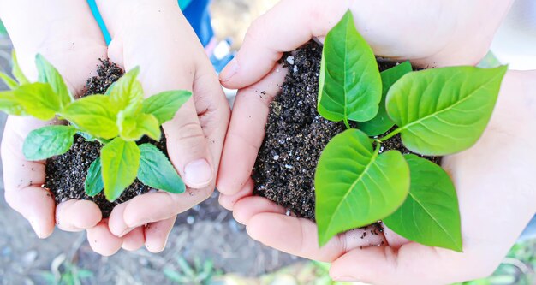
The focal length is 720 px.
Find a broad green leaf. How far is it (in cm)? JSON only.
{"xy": [443, 107], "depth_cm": 32.9}
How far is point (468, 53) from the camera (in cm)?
40.1
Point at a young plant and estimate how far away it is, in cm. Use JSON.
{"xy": [419, 129], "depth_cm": 33.7}
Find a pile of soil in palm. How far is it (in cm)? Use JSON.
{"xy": [299, 134], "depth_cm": 38.0}
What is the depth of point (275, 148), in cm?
38.6
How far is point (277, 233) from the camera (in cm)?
37.0
